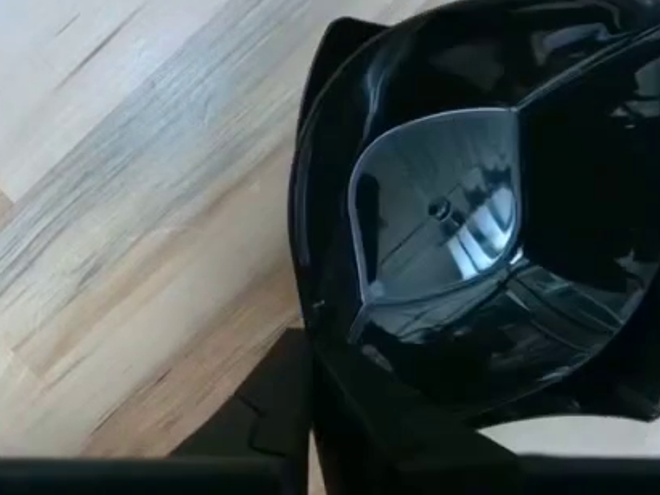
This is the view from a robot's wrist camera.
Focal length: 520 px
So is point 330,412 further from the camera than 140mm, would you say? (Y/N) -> N
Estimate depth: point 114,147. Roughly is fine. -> 128mm
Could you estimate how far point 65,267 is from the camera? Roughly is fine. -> 128mm
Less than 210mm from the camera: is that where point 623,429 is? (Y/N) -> Y
